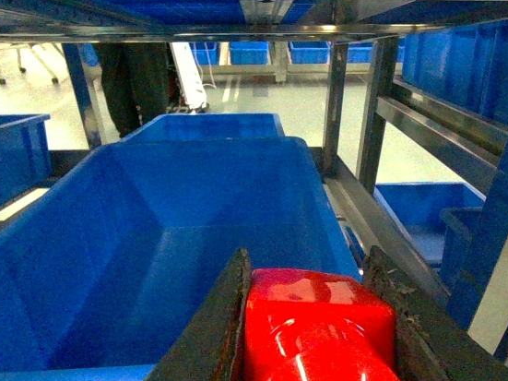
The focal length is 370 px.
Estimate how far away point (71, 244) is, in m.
0.458
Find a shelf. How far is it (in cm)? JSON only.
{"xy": [379, 112], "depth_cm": 94.5}
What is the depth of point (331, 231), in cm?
35.8
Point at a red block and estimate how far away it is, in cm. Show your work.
Pixel: (316, 333)
Opposite edges: (245, 328), (394, 328)
Size in pixels = 394 - 245 = 149 px
Actual size ≈ 3.1 cm
Distance = focal length × actual size / size in pixels = 370 × 3.1 / 149 = 7.7 cm
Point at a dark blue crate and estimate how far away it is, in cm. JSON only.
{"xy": [139, 250], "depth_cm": 60.3}
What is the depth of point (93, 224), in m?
0.519
